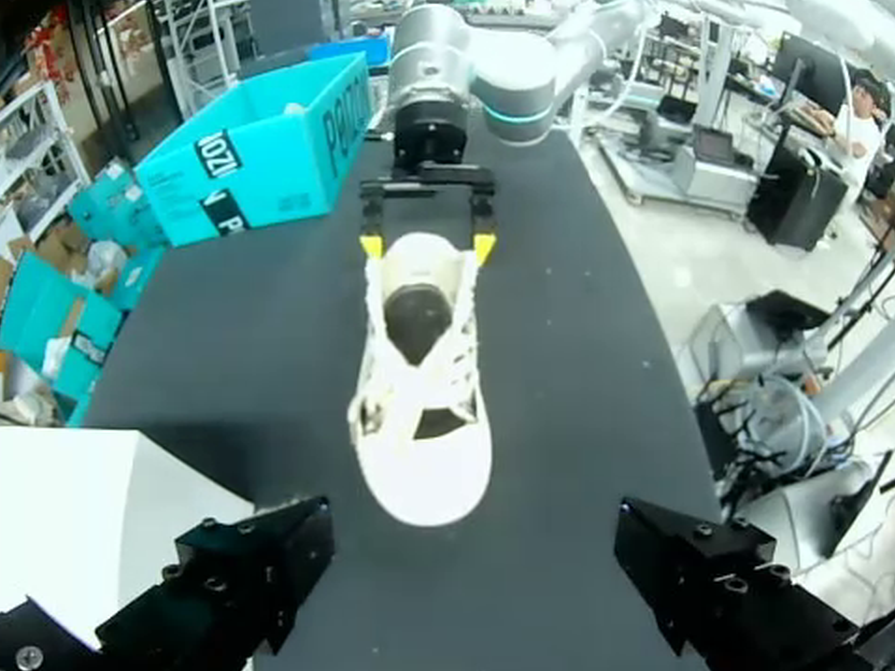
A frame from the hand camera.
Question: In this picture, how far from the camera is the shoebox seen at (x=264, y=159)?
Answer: about 390 mm

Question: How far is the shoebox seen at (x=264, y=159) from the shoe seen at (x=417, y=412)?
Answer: about 388 mm

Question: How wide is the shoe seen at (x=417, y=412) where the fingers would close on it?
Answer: about 82 mm

